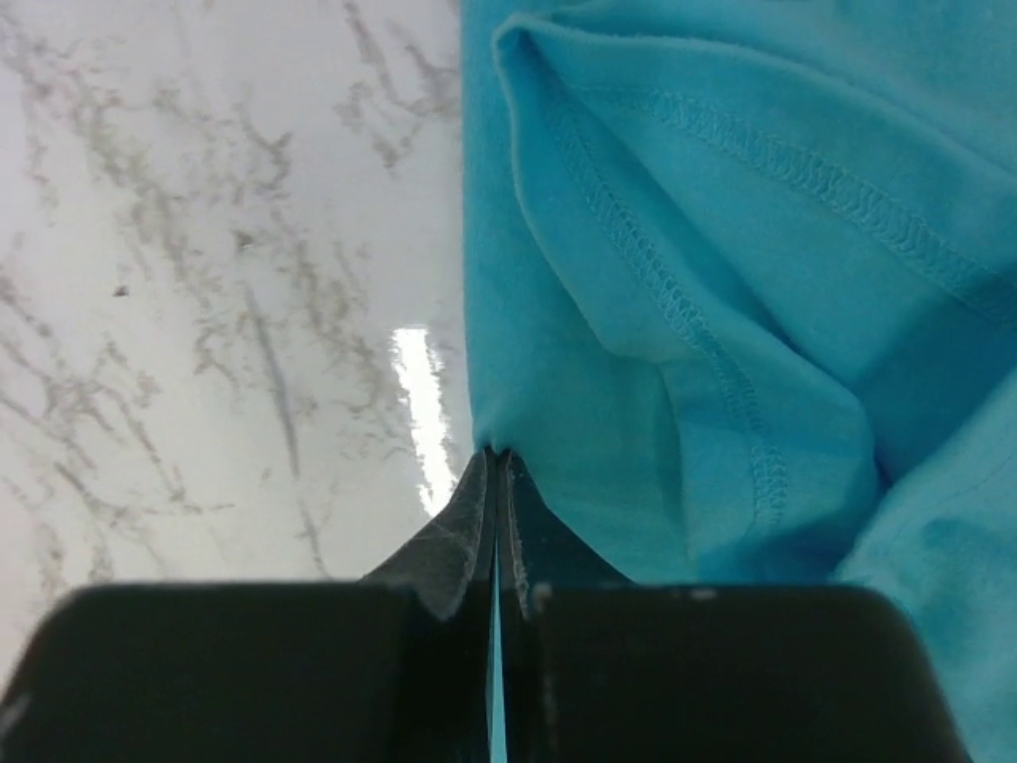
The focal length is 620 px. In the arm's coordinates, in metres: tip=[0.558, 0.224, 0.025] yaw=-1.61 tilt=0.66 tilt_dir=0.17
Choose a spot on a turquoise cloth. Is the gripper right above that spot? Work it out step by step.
Turquoise cloth: pixel (742, 205)
Spot straight below the gripper: (500, 464)
Error right in the picture: about 0.052 m
Error up in the picture: about 0.061 m
Picture right, in the arm's axes = (cos(yaw), sin(yaw)) = (cos(-1.61), sin(-1.61)) = (-0.039, -0.999)
Picture up, in the arm's axes = (-sin(yaw), cos(yaw)) = (0.999, -0.039)
Move = error right * picture right + error up * picture up = 0.052 * (-0.039, -0.999) + 0.061 * (0.999, -0.039) = (0.059, -0.054) m
New position = tip + move = (0.558, 0.224) + (0.059, -0.054) = (0.617, 0.170) m
Length of the move = sqrt(0.059^2 + (-0.054)^2) = 0.080 m
Lined up (within 0.02 m)? 0.080 >= 0.02, so no
